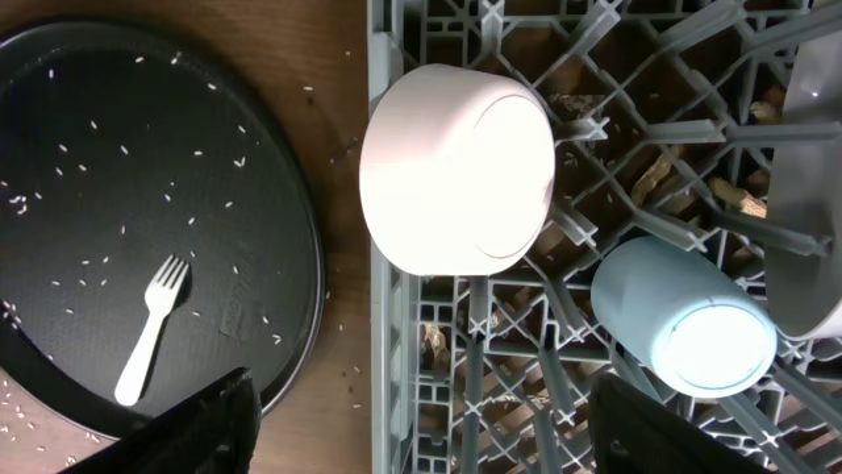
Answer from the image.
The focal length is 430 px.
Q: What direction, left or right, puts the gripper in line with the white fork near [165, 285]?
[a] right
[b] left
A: b
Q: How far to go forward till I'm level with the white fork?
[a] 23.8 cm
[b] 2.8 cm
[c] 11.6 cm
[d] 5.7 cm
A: a
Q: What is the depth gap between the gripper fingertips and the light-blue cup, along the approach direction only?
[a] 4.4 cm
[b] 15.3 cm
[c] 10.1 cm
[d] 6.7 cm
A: c
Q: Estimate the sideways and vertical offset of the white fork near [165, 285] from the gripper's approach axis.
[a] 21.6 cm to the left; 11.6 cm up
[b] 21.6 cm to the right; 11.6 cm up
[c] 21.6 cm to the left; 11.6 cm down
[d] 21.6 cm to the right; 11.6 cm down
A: c
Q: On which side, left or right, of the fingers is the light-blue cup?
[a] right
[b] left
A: a
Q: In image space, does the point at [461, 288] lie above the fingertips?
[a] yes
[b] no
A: a
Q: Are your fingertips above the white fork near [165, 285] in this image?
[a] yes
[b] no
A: b
